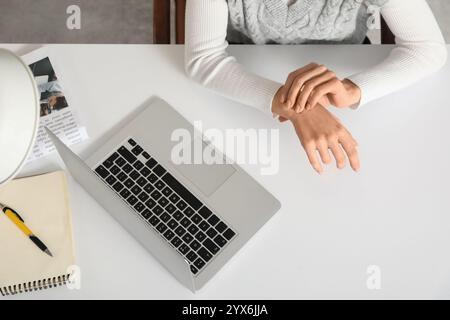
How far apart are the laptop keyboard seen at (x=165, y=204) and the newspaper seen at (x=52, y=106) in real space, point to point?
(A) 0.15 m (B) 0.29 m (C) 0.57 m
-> (B) 0.29 m
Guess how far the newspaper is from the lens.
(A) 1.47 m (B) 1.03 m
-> (A) 1.47 m
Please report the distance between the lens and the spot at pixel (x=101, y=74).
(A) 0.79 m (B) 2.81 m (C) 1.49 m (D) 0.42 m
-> (C) 1.49 m
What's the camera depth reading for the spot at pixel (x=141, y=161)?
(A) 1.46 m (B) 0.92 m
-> (A) 1.46 m
